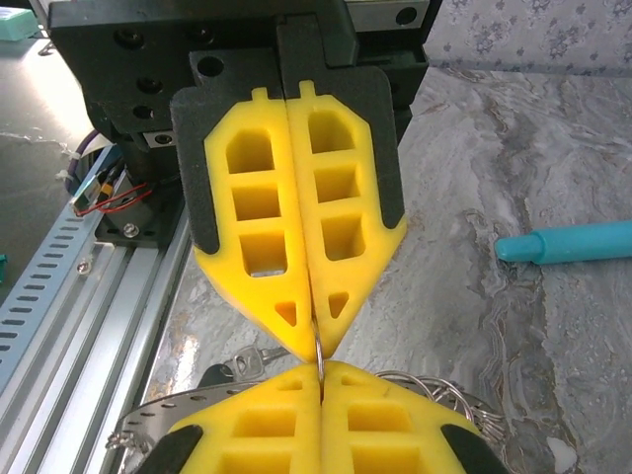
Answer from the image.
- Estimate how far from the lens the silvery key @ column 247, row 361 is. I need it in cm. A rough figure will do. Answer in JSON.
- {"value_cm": 29}
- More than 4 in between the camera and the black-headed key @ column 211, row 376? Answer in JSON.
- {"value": true}
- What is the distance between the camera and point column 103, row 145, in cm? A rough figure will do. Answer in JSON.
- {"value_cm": 44}
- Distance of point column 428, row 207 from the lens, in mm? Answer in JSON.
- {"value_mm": 398}
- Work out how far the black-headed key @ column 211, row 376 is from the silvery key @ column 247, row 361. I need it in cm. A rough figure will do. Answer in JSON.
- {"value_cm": 3}
